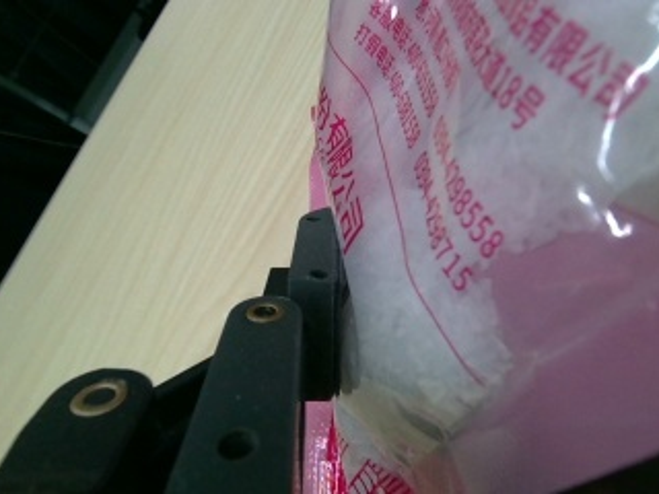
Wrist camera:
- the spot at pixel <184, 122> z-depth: 329 millimeters
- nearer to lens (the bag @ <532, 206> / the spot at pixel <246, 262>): The bag @ <532, 206>
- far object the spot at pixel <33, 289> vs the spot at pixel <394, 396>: The spot at pixel <33, 289>
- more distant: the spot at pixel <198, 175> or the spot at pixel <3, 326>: The spot at pixel <3, 326>
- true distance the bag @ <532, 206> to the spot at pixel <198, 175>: 253 millimeters
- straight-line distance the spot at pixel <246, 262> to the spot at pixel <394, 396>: 157 millimeters
